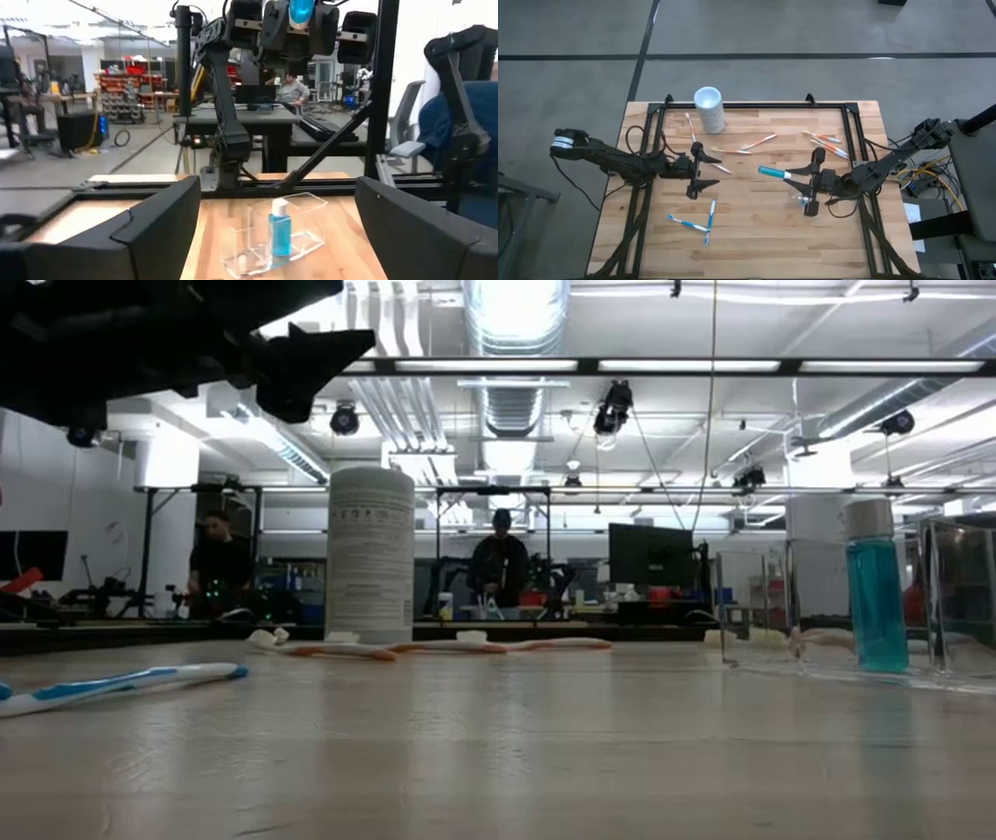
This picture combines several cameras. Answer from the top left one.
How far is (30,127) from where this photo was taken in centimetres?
387.4

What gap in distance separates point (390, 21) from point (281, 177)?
1.582ft

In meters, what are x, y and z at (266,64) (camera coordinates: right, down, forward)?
(0.030, -0.132, 0.480)

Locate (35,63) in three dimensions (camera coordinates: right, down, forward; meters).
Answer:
(-3.526, -1.271, 4.568)

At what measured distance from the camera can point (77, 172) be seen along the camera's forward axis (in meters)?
3.301

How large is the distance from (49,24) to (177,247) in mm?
5861

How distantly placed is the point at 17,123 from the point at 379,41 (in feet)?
15.214

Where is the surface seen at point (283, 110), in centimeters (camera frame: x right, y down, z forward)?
(14.5, -12.0, 114.2)

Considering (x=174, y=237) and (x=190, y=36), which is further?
(x=190, y=36)

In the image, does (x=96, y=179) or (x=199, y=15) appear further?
(x=199, y=15)

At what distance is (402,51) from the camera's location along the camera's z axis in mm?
3581

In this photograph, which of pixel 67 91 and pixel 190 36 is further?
pixel 67 91

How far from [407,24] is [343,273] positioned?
4.002 m

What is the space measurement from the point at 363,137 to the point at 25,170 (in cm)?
392.2

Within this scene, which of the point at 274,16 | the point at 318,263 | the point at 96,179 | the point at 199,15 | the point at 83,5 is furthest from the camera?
the point at 83,5

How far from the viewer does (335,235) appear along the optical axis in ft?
1.675

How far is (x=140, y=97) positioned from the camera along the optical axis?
5175 mm

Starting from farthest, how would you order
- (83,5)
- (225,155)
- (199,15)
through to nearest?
(83,5) → (199,15) → (225,155)

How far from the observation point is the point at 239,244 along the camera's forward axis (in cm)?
48.7

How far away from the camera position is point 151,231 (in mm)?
68

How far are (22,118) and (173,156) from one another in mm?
2061

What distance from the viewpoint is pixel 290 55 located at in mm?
375

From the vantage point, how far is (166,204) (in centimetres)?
7.9
